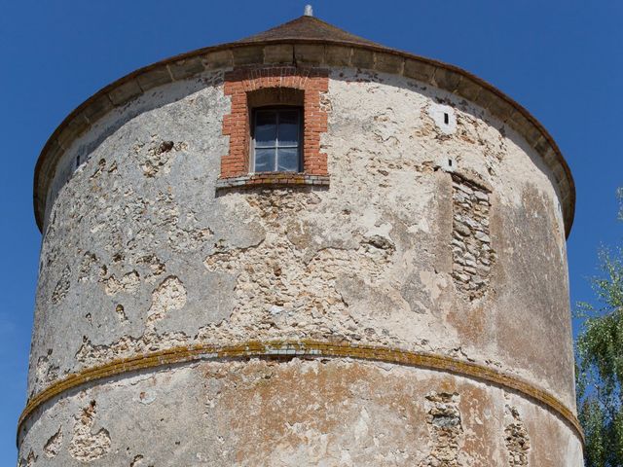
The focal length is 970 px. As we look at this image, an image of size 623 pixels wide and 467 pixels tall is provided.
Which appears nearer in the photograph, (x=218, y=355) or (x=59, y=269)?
(x=218, y=355)

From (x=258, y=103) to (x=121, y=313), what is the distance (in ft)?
9.22

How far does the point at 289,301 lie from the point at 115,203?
2586mm

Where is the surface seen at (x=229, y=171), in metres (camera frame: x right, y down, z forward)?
(-0.89, -0.67, 10.58)

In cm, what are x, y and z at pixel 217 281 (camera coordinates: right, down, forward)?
(-98, 50, 1012)

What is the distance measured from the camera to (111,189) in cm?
1129

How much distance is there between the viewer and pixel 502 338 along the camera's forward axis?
1062 cm

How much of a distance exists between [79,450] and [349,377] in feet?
9.73

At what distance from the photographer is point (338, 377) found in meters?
9.58

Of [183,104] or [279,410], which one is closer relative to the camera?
[279,410]

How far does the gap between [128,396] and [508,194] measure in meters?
4.96

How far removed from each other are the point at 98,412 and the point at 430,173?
441 cm

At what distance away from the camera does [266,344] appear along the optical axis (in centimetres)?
967

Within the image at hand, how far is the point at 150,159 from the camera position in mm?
11102

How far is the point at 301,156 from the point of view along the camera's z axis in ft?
35.5

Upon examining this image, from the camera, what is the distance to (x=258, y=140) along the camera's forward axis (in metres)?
11.0

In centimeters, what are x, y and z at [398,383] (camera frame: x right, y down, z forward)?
(87, 150, 970)

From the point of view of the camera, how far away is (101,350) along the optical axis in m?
10.4

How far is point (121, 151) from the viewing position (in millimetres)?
11438

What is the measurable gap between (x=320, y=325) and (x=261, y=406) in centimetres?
100
